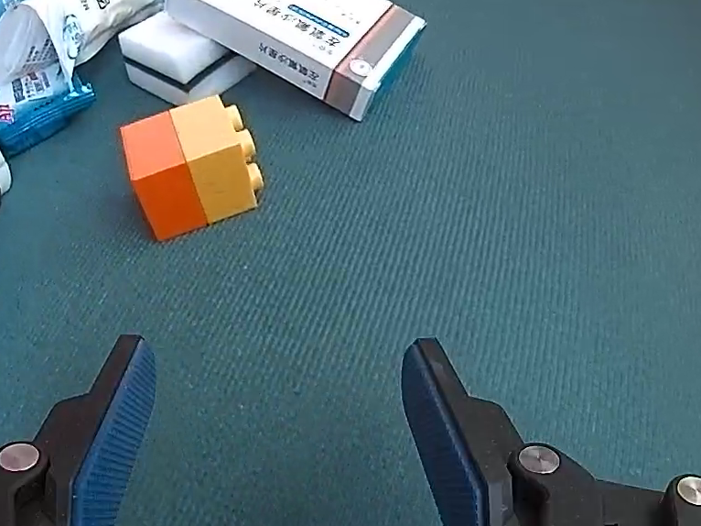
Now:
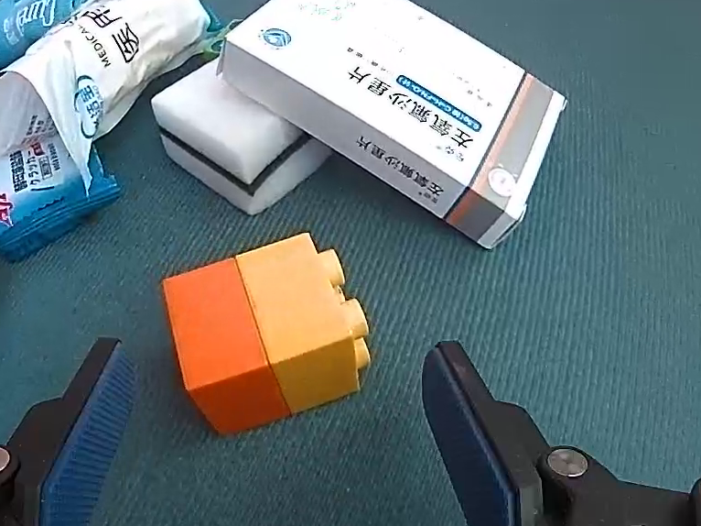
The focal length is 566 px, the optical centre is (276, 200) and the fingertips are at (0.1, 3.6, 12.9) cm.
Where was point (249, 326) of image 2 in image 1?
[174, 144]
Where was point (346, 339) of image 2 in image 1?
[237, 149]
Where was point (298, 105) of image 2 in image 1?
[219, 26]
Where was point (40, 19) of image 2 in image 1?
out of view
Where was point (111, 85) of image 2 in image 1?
[89, 23]
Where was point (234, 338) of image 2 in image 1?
[164, 152]
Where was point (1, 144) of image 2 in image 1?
[7, 67]
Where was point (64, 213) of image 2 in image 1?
[54, 112]
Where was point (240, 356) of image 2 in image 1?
[166, 160]
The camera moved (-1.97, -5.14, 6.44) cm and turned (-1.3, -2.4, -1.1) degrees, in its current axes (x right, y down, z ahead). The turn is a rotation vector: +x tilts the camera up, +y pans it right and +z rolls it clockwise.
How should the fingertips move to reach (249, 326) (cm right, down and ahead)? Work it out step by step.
Match in image 1: (174, 144)
Lens distortion: small
Corrected for the turn = (174, 144) rotated by (1.3, 2.4, 1.1) degrees = (199, 130)
Disparity in y = 130 - 326 = -196 px
Pixels from centre = 130 - 200 = -70 px
Depth = (focal length × move down - pixels from centre × move ahead) / disparity = (566 × (-5.14) - (-70) × 6.44) / (-196) = (-2909.24 - (-450.8)) / (-196) = -2458.44 / (-196) = 12.5 cm
Right of the camera = (x - centre x) × depth / focal length = (249 - 276) × 12.5 / 566 = -0.6 cm
Down from the camera = (y - centre y) × depth / focal length = (326 - 200) × 12.5 / 566 = 2.8 cm
Offset = (right, down, depth) - fingertips = (-0.6, 2.8, 12.5) - (0.1, 3.6, 12.9) = (-0.7, -0.8, -0.4) cm
Between the fingers? yes
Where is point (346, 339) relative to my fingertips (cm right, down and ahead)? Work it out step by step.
Match in image 1: (237, 149)
Lens distortion: small
Corrected for the turn = (237, 149) rotated by (1.3, 2.4, 1.1) degrees = (262, 136)
Disparity in y = 136 - 339 = -203 px
Pixels from centre = 136 - 200 = -64 px
Depth = (focal length × move down - pixels from centre × move ahead) / disparity = (566 × (-5.14) - (-64) × 6.44) / (-203) = (-2909.24 - (-412.16)) / (-203) = -2497.08 / (-203) = 12.3 cm
Right of the camera = (x - centre x) × depth / focal length = (346 - 276) × 12.3 / 566 = 1.5 cm
Down from the camera = (y - centre y) × depth / focal length = (339 - 200) × 12.3 / 566 = 3.0 cm
Offset = (right, down, depth) - fingertips = (1.5, 3.0, 12.3) - (0.1, 3.6, 12.9) = (1.4, -0.6, -0.6) cm
Between the fingers? yes
